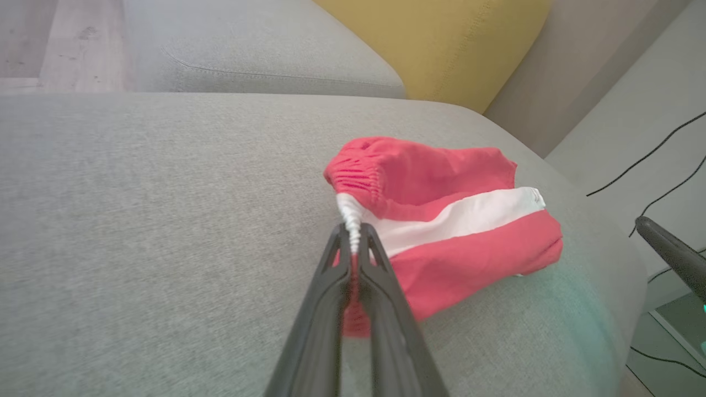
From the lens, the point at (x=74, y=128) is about 0.199 meters away.
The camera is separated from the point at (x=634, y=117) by 0.766 meters.
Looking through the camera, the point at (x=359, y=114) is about 0.371 meters away.
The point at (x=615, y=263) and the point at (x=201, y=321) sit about 0.500 meters from each other.
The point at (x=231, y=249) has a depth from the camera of 0.171 meters.
